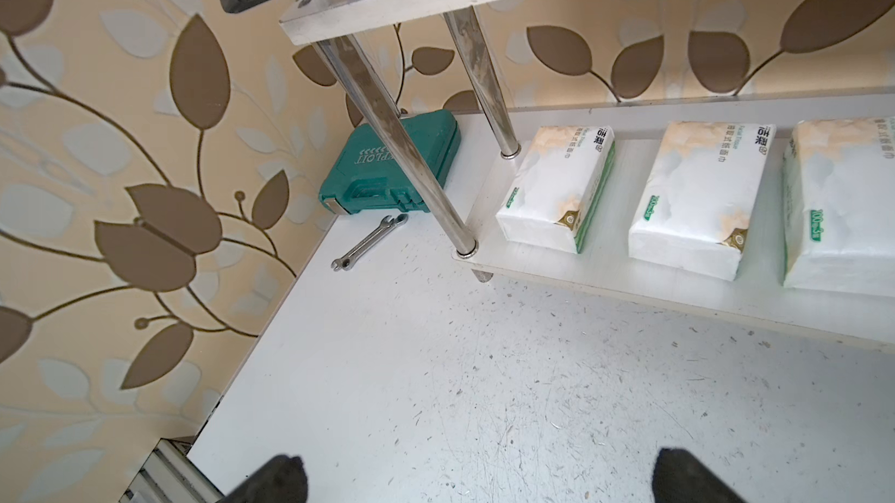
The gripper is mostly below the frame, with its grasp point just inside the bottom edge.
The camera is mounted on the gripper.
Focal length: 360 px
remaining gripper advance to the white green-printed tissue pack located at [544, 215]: 11.5 inches
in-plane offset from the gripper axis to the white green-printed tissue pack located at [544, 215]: right: 2.8 inches, then down: 1.3 inches
